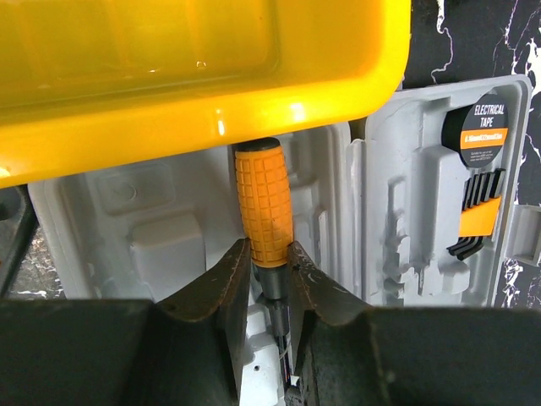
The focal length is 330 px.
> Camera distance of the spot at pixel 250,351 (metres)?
About 0.165 m
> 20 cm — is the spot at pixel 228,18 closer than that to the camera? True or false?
True
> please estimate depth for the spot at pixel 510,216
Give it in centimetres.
About 21.4 cm
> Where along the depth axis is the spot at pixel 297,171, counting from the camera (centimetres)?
About 16.0 cm
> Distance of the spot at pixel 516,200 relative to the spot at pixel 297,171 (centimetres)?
About 20.7 cm
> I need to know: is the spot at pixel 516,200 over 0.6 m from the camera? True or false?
False
